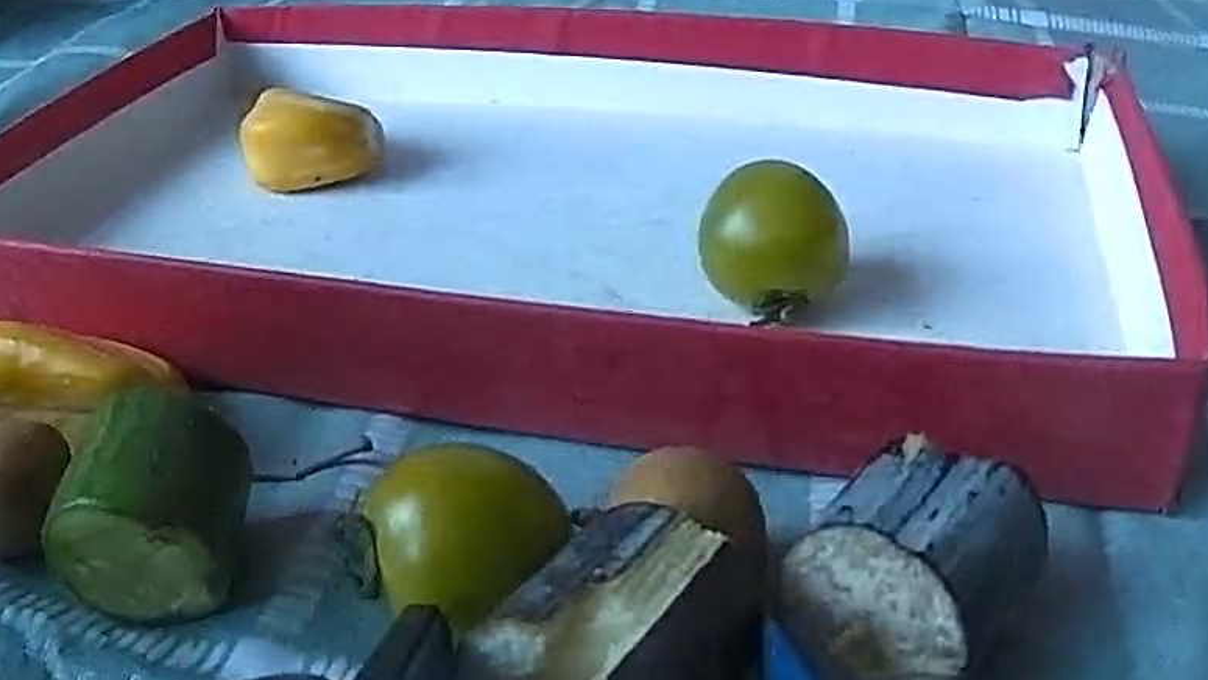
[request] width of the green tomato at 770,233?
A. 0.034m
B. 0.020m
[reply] A
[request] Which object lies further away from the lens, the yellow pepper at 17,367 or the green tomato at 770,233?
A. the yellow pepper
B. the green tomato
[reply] B
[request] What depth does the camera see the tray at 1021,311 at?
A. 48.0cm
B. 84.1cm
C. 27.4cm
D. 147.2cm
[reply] C
